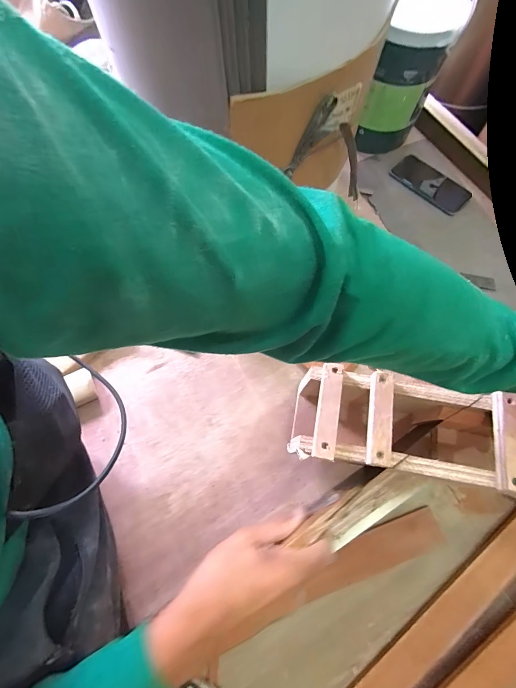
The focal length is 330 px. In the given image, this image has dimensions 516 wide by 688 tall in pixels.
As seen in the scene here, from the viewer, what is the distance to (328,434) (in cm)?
34.6

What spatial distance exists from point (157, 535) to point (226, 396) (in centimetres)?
21.9

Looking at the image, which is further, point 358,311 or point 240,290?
point 358,311

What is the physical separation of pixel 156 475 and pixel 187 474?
0.05 metres

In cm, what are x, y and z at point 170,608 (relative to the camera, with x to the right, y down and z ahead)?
(-7.7, 23.2, 28.8)

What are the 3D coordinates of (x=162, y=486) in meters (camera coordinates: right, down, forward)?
(-0.142, 0.212, 0.490)

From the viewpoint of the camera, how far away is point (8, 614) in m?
0.28

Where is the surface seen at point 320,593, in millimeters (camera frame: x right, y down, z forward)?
(142, 566, 742)

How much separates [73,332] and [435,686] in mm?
941

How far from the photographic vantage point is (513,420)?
1.152 ft

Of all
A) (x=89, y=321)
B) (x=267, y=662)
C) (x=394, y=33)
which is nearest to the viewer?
(x=89, y=321)

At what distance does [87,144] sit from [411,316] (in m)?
0.19

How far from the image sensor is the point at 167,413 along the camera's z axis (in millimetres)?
524

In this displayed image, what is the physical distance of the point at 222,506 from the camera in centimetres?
48.0

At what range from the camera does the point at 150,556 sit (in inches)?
18.03

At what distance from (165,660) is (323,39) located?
700mm

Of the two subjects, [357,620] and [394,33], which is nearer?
[394,33]

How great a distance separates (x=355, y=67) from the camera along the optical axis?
14.58 inches

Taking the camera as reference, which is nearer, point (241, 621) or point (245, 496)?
point (241, 621)

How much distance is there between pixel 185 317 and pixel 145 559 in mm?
460

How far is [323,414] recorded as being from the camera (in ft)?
1.16

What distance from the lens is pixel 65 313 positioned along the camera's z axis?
0.380 feet

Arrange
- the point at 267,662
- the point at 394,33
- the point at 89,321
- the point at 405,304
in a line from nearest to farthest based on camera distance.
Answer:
the point at 89,321, the point at 405,304, the point at 394,33, the point at 267,662
